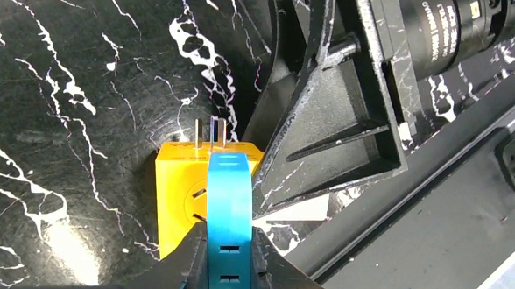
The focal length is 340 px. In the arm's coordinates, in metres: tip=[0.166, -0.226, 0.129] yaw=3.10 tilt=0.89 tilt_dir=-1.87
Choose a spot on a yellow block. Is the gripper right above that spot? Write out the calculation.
Yellow block: at (180, 164)
Spot straight below the gripper: (231, 235)
Offset right in the image ≈ -0.016 m
Offset up in the image ≈ 0.032 m
Image right, in the arm's axes = (cos(yaw), sin(yaw)) = (cos(3.10), sin(3.10)) = (-0.999, 0.042)
Image up, in the arm's axes = (-sin(yaw), cos(yaw)) = (-0.042, -0.999)
Move = offset right × image right + offset up × image up = -0.016 × (-0.999, 0.042) + 0.032 × (-0.042, -0.999) = (0.015, -0.033) m
Target = tip + move = (0.166, -0.226) + (0.015, -0.033) = (0.181, -0.259) m
Length of the move = √(0.015² + (-0.033)²) = 0.036 m
Lined up (within 0.02 m)? 0.036 ≥ 0.02, so no
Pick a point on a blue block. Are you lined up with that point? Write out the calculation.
Blue block: at (229, 179)
Spot straight below the gripper: (231, 235)
Offset right in the image ≈ -0.008 m
Offset up in the image ≈ 0.024 m
Image right, in the arm's axes = (cos(yaw), sin(yaw)) = (cos(3.10), sin(3.10)) = (-0.999, 0.042)
Image up, in the arm's axes = (-sin(yaw), cos(yaw)) = (-0.042, -0.999)
Move = offset right × image right + offset up × image up = -0.008 × (-0.999, 0.042) + 0.024 × (-0.042, -0.999) = (0.007, -0.024) m
Target = tip + move = (0.166, -0.226) + (0.007, -0.024) = (0.173, -0.250) m
Length of the move = √(0.007² + (-0.024)²) = 0.025 m
Lined up (within 0.02 m)? 0.025 ≥ 0.02, so no
